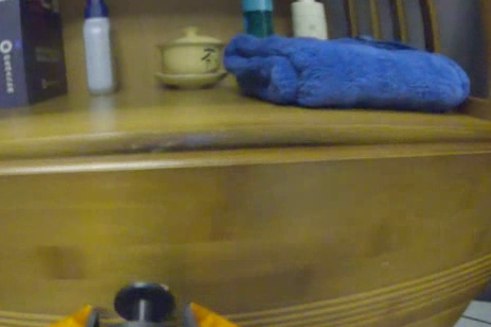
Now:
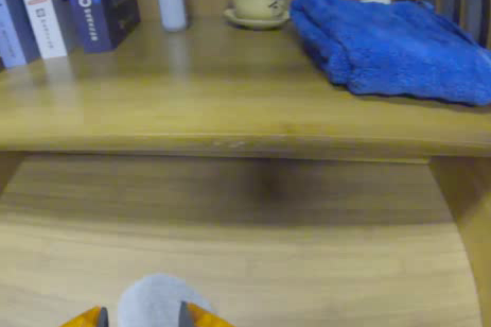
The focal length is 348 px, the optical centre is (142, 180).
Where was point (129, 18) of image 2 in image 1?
[54, 82]
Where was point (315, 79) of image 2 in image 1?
[257, 104]
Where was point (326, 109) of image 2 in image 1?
[281, 116]
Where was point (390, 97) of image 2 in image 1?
[353, 109]
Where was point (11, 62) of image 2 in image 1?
out of view
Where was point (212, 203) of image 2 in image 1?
hidden
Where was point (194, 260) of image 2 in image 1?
out of view
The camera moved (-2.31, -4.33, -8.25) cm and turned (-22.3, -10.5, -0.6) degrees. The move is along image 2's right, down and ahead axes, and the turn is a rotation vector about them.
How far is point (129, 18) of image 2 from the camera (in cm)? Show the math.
In image 1: (54, 82)
Lens distortion: too large to triangulate
Depth ~ 42.3 cm
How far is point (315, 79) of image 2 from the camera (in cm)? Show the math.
In image 1: (257, 104)
Lens distortion: too large to triangulate
Depth ~ 25.4 cm
